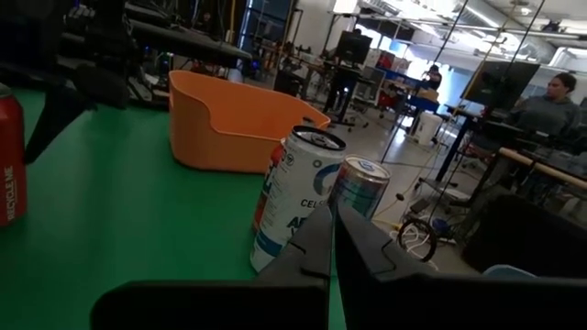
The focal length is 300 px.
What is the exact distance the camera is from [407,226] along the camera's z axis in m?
2.237

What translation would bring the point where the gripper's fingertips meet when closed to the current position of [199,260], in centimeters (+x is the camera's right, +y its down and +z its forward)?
(-11.0, 7.9, 19.7)

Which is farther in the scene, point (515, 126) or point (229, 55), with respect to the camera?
point (515, 126)

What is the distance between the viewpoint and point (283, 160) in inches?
10.67

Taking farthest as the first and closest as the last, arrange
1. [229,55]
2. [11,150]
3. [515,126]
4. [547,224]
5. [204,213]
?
[515,126], [547,224], [229,55], [204,213], [11,150]

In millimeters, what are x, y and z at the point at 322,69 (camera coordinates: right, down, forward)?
(413, -1516, 4679)

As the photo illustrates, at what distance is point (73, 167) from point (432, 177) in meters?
3.691

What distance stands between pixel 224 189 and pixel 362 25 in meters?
5.593

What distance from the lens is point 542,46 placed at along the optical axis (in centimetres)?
468.6

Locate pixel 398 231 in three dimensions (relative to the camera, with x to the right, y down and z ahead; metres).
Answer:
(0.781, 0.501, 2.272)

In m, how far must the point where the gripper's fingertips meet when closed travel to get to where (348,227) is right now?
0.026

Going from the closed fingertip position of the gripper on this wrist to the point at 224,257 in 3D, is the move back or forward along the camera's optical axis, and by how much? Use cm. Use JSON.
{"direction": "forward", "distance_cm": 21.2}

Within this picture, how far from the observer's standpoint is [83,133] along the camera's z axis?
0.472 meters

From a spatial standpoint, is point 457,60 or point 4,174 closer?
point 4,174

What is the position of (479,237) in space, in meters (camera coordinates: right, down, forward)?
(1.335, 0.526, 2.157)

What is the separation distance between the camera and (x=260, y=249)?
304 mm

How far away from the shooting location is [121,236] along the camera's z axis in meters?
0.302

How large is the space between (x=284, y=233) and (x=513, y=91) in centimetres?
296.7

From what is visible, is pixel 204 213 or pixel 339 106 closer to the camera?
pixel 204 213

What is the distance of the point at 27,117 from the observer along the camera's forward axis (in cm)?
46.3

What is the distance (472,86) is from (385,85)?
222.7cm

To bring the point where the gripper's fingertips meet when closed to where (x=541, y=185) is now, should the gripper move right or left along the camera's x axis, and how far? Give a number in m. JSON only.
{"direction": "right", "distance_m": 1.803}

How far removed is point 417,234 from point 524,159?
2.998ft

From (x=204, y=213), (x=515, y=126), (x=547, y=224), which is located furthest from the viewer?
(x=515, y=126)

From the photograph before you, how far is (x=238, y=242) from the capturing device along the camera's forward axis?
351 mm

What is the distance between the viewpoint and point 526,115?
8.367 ft

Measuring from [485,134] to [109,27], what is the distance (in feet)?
10.194
